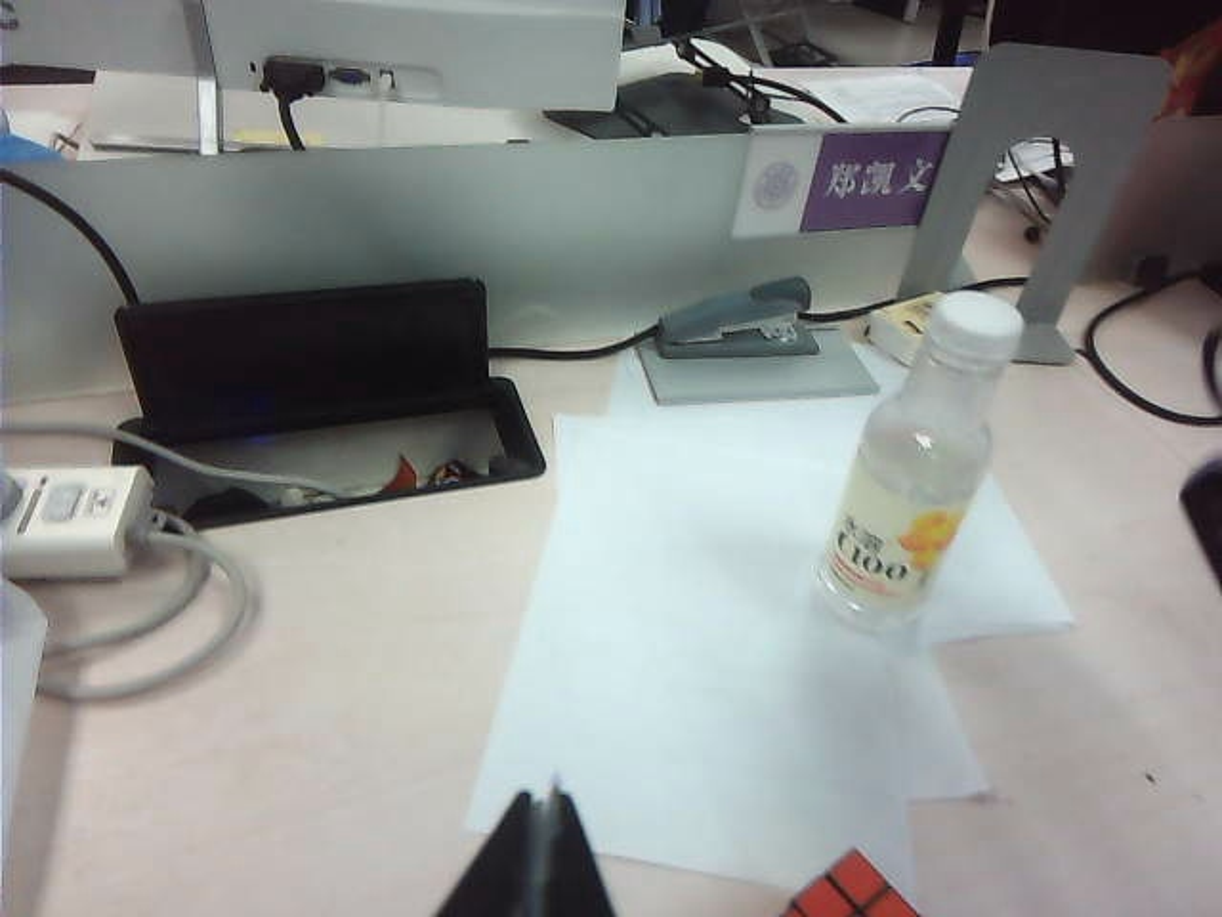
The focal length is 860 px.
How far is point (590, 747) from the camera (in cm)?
43.9
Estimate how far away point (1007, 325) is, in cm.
39.2
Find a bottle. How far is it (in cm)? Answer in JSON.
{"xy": [923, 453], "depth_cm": 42.9}
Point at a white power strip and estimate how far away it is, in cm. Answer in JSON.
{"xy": [69, 520], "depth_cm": 46.3}
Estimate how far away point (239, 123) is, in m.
0.729
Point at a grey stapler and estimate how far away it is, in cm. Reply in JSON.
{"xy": [753, 323], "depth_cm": 69.7}
